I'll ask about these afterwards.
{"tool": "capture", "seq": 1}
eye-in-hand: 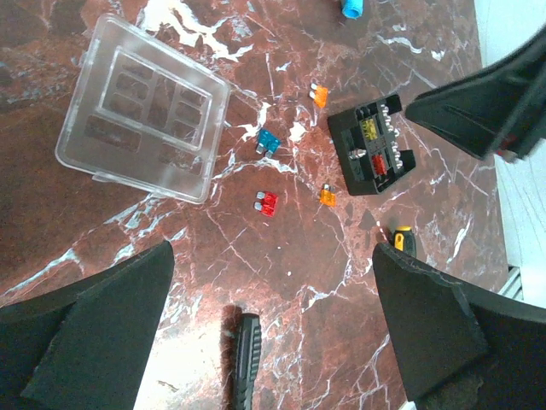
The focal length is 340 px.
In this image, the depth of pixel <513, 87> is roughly 24 centimetres.
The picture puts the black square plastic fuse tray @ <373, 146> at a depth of 33 centimetres.
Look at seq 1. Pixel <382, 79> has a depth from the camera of 39 centimetres.
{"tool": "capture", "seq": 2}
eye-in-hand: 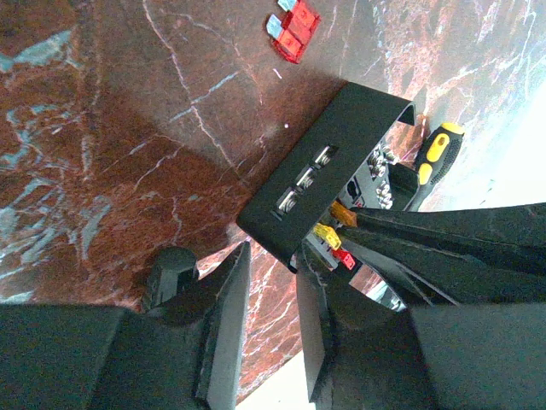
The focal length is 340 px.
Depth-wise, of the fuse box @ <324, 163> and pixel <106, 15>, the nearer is pixel <106, 15>.
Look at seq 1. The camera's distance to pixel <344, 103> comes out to 34 centimetres.
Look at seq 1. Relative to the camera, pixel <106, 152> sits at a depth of 17 centimetres.
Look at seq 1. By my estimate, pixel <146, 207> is 21 centimetres from the camera.
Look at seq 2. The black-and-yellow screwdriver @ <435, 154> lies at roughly 25 centimetres from the camera.
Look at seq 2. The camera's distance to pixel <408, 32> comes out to 17 centimetres.
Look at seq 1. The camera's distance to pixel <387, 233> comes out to 38 centimetres.
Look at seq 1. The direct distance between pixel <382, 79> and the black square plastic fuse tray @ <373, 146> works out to 12 centimetres.
